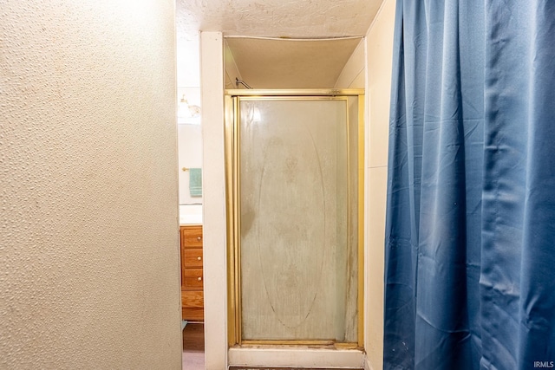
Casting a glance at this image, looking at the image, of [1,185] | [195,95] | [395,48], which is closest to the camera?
[1,185]

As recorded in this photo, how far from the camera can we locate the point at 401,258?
1007 mm

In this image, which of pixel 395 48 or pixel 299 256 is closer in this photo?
pixel 395 48

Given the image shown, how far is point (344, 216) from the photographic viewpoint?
1.70 meters

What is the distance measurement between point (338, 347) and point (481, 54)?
1782 millimetres

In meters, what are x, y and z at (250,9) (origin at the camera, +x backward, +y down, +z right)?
(-1.37, -0.97, -0.15)

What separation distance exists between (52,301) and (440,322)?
2.86ft

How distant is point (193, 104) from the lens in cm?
255

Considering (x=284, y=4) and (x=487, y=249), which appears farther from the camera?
(x=284, y=4)

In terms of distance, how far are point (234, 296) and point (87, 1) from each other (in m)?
1.66

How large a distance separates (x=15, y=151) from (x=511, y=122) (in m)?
0.86

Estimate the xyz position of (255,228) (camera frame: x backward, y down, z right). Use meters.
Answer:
(-1.72, 0.30, -0.15)

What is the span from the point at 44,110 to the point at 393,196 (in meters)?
1.06

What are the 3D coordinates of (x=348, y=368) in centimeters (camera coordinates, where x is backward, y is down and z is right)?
(-163, 121, 46)

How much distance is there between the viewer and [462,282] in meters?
0.67

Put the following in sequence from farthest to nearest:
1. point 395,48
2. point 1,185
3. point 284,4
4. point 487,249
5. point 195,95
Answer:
point 195,95 → point 284,4 → point 395,48 → point 487,249 → point 1,185

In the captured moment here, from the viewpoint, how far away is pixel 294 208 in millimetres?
1717

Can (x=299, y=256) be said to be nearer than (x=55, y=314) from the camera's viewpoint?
No

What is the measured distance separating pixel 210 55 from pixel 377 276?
169cm

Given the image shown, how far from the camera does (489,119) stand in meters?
0.54

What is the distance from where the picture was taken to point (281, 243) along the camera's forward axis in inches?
67.8

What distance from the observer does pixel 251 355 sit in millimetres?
1678

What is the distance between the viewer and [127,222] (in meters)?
0.59
